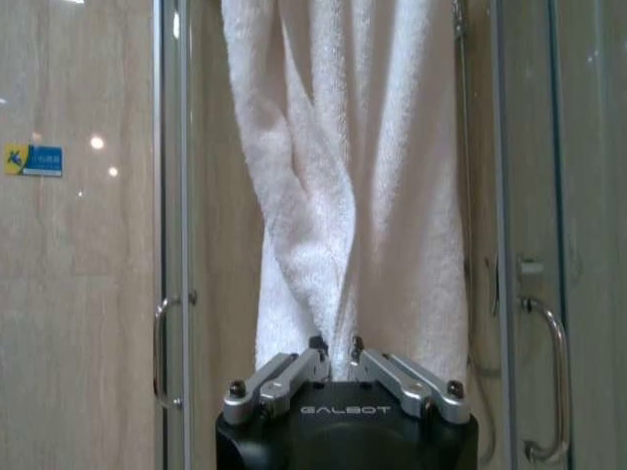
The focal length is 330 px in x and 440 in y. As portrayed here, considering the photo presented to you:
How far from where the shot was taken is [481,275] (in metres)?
0.89

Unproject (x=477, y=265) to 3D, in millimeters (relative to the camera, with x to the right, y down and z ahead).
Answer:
(463, 64, 904)

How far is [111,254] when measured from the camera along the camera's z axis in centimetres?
92.0

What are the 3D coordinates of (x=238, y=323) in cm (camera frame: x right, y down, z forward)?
(-23.8, 21.0, 102.7)

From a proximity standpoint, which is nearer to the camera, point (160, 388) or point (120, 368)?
point (160, 388)

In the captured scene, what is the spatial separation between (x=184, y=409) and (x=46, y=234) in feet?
2.05

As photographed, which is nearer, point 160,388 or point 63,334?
point 160,388

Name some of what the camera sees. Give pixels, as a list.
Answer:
- towel (345, 193)

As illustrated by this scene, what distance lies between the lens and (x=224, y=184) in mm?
1025

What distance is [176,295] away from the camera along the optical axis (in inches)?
23.71

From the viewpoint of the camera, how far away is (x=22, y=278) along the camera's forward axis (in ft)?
2.80

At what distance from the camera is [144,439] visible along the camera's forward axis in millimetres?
916

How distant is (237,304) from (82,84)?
64.9cm

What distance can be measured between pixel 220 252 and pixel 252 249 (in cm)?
10.2

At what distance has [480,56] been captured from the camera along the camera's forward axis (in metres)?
0.92

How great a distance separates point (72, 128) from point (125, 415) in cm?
62.1

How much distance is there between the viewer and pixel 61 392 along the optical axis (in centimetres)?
86.2
